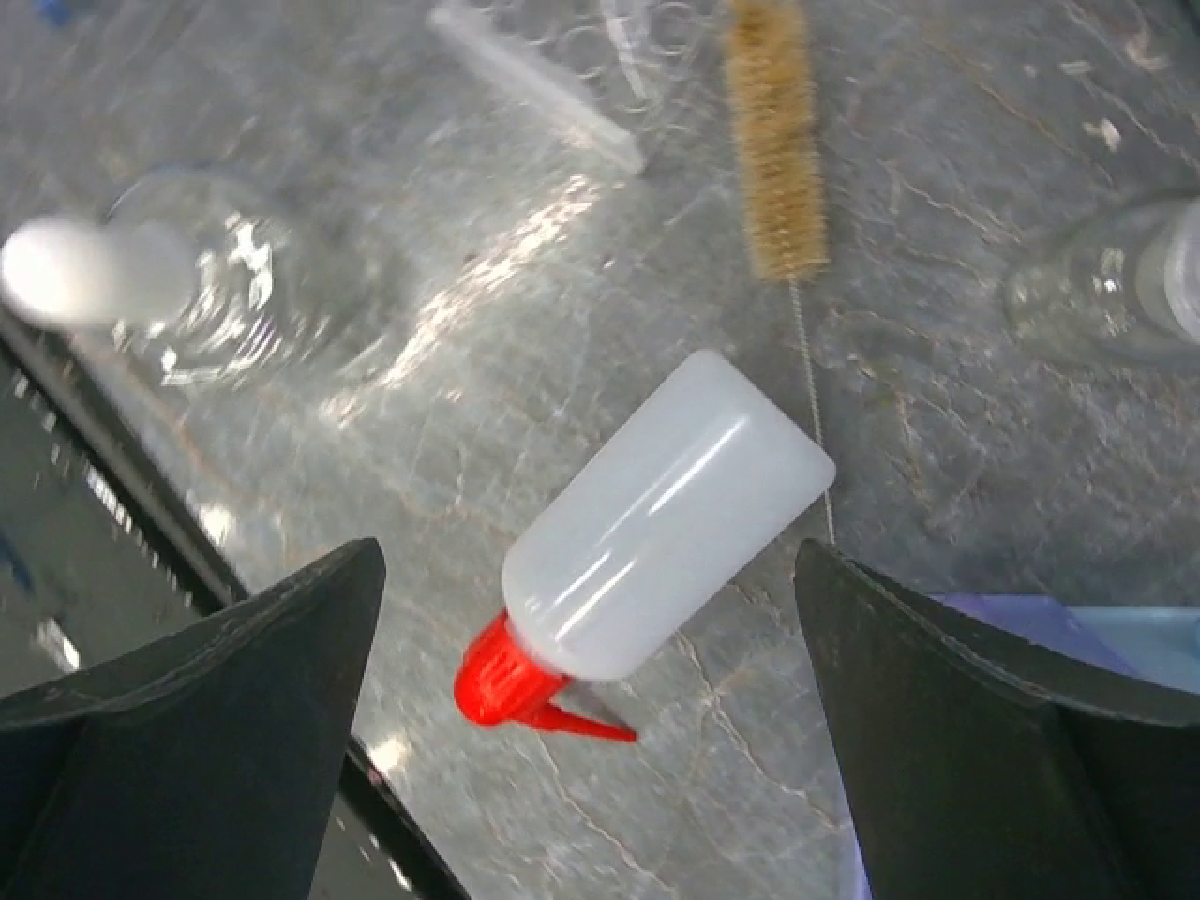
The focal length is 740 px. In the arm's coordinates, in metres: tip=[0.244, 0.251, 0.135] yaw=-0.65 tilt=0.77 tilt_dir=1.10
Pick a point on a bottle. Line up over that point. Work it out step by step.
Bottle: at (705, 473)
Spot straight below the gripper: (630, 495)
Gap right in the picture ≈ 0.022 m
Gap up in the picture ≈ 0.007 m
Picture right, in the arm's axes = (cos(yaw), sin(yaw)) = (cos(-0.65), sin(-0.65)) = (0.796, -0.605)
Picture up, in the arm's axes = (-sin(yaw), cos(yaw)) = (0.605, 0.796)
Move = gap right · picture right + gap up · picture up = 0.022 · (0.796, -0.605) + 0.007 · (0.605, 0.796) = (0.022, -0.008) m
Goal = tip + move = (0.244, 0.251) + (0.022, -0.008) = (0.266, 0.243) m
Distance to move = √(0.022² + (-0.008)²) = 0.023 m
Lined up already (within 0.02 m)? 0.023 ≥ 0.02, so no
